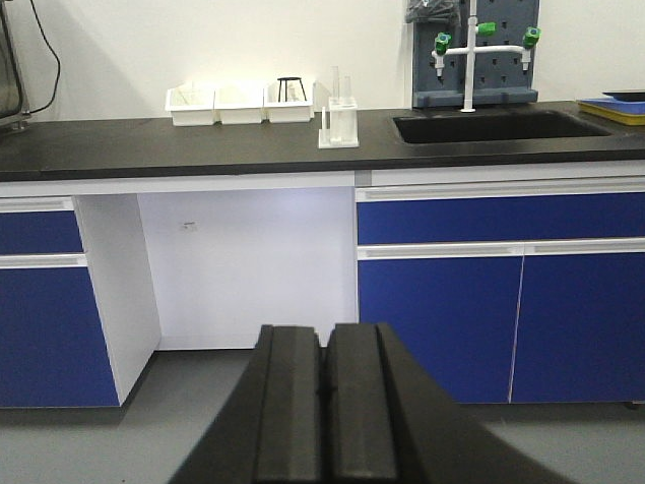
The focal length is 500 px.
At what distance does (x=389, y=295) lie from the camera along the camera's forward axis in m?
1.235

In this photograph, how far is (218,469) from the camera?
7.0cm

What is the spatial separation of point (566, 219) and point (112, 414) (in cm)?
131.4

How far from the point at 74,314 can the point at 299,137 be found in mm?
734

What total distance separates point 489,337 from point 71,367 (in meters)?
1.083

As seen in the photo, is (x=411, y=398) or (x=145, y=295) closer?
(x=411, y=398)

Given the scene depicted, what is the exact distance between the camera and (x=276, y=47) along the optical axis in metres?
1.731

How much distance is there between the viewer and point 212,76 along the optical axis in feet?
5.840

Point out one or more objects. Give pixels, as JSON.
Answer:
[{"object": "test tube", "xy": [336, 84]}]

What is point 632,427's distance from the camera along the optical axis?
1317 mm

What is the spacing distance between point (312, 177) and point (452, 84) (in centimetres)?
85.1

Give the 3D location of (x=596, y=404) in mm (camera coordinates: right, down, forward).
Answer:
(743, 439, 1401)

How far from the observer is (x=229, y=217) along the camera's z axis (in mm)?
1546

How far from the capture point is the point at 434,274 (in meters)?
1.212

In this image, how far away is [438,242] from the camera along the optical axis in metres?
1.187

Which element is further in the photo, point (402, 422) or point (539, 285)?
point (539, 285)

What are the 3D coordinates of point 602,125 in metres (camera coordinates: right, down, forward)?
(0.725, -0.302, 1.315)
